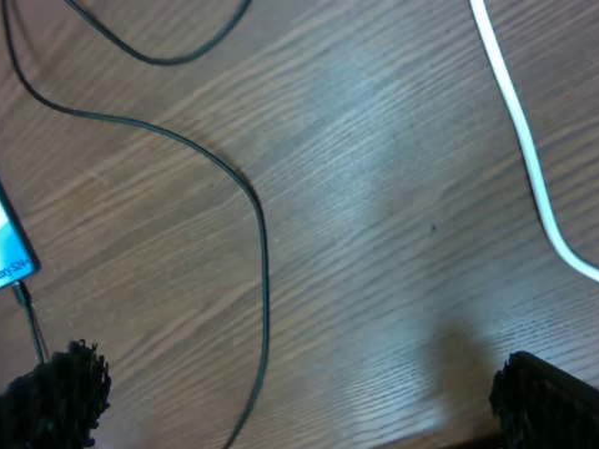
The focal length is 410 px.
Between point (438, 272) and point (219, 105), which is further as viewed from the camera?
point (219, 105)

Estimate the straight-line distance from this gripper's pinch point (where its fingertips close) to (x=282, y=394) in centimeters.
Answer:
30.4

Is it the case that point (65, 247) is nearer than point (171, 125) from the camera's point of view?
No

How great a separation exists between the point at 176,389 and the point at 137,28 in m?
0.336

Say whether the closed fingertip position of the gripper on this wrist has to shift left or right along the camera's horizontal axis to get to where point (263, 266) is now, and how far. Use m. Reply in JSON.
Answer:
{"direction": "left", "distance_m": 0.033}

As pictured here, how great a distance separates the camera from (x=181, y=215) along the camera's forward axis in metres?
0.364

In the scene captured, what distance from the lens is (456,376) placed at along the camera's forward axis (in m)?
0.326

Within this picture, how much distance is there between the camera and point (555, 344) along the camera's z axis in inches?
11.82

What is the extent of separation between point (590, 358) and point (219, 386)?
0.315m

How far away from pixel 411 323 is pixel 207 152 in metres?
0.216

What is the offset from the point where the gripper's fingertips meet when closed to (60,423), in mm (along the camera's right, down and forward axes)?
(-49, 4, -15)

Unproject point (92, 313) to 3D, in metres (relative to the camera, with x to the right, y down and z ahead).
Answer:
(-0.209, 0.090, 0.414)

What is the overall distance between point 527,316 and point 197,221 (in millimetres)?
279

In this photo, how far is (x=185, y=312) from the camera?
15.09 inches

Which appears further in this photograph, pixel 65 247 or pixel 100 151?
pixel 65 247

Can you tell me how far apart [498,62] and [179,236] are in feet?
0.951

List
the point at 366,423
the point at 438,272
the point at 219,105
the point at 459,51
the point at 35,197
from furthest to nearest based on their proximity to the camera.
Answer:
the point at 35,197 → the point at 366,423 → the point at 219,105 → the point at 438,272 → the point at 459,51

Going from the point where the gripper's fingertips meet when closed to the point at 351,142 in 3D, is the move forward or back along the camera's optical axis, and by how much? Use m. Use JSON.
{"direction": "forward", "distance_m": 0.216}

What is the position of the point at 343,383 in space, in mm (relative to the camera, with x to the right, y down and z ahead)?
(39, 139, 354)

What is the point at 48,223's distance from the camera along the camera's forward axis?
0.406 metres

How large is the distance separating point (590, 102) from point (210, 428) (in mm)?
425

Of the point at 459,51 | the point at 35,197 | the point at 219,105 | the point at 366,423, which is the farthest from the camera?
the point at 35,197

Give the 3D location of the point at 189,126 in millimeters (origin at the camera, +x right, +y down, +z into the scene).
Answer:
(-93, -83, 345)

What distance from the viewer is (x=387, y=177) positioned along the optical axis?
0.309 m

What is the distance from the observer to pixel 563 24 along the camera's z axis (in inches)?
10.19

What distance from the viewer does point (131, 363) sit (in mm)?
413

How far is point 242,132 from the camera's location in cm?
33.3
